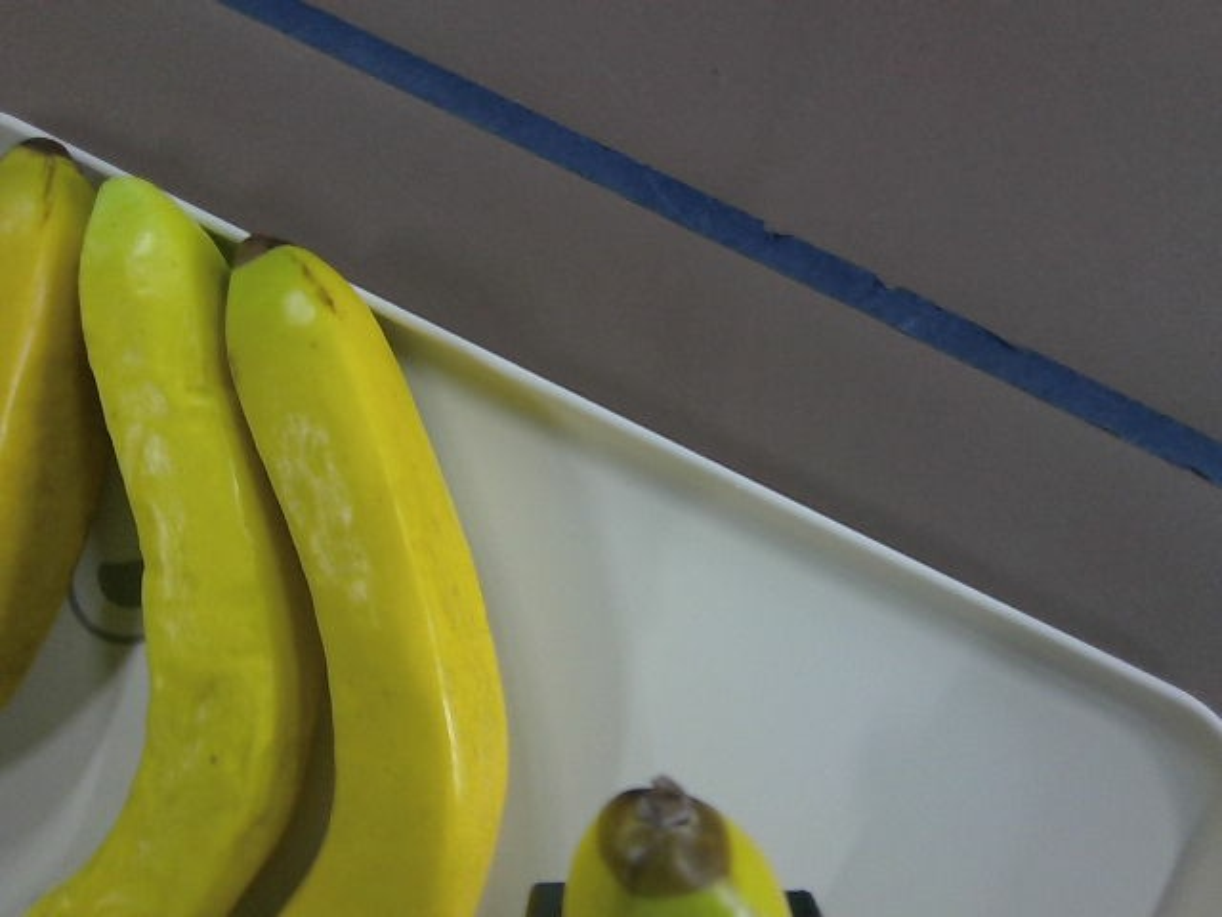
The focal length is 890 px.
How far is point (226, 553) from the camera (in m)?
0.192
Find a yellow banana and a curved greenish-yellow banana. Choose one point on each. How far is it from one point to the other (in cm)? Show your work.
Yellow banana: at (417, 705), depth ~ 18.6 cm
Curved greenish-yellow banana: at (52, 434), depth ~ 20.7 cm
Offset across the image ~ 10.7 cm
Depth offset = 20.7 - 18.6 = 2.1 cm
Distance = sqrt(offset across the image**2 + depth offset**2) = sqrt(10.7**2 + 2.1**2) = 10.9 cm
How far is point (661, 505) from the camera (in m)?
0.222
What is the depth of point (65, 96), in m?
0.237
